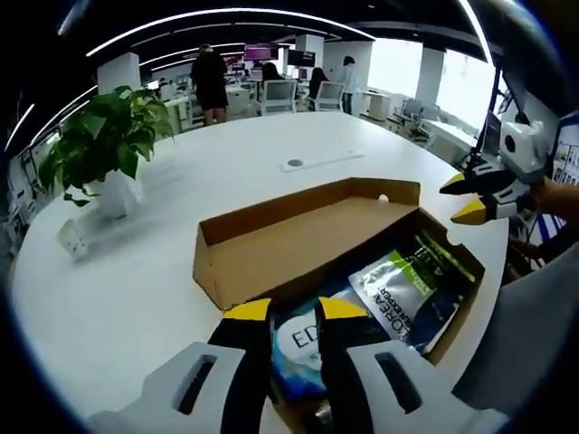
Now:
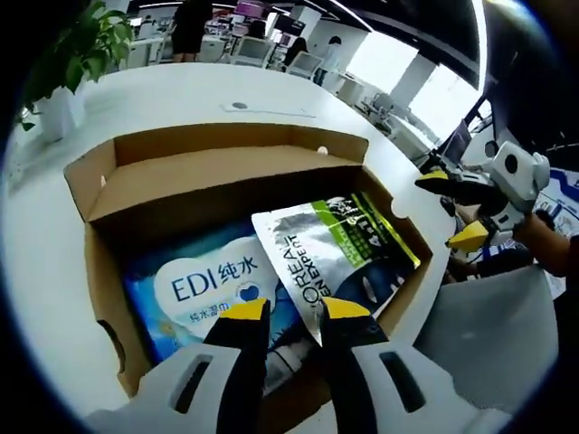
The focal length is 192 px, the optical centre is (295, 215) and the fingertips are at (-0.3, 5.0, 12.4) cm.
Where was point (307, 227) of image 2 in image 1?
[388, 276]
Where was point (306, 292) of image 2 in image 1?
[394, 323]
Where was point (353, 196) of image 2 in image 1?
[417, 238]
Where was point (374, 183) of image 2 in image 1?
[431, 221]
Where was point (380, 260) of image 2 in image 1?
[443, 286]
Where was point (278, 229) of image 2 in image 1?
[368, 282]
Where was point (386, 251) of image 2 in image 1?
[447, 278]
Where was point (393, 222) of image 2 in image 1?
[450, 250]
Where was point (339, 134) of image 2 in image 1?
[395, 182]
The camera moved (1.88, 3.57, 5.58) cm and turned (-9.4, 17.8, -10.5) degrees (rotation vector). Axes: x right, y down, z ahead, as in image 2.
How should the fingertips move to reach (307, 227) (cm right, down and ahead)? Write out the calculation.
Match in image 1: (388, 276)
Lens distortion: too large to triangulate
Depth ≈ 16.5 cm
Right of the camera = (x − centre x) × depth ÷ focal length = (307 − 295) × 16.5 ÷ 192 = 1.0 cm
Down from the camera = (y − centre y) × depth ÷ focal length = (227 − 215) × 16.5 ÷ 192 = 1.0 cm
Offset = (right, down, depth) − fingertips = (1.0, 1.0, 16.5) − (-0.3, 5.0, 12.4) = (1.3, -4.0, 4.1) cm
Between the fingers? no
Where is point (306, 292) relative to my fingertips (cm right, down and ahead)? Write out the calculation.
Match in image 1: (394, 323)
Lens distortion: too large to triangulate
Depth ≈ 12.9 cm
Right of the camera ≈ 0.7 cm
Down from the camera ≈ 5.4 cm
Offset = (right, down, depth) − fingertips = (0.7, 5.4, 12.9) − (-0.3, 5.0, 12.4) = (1.0, 0.4, 0.5) cm
Between the fingers? yes
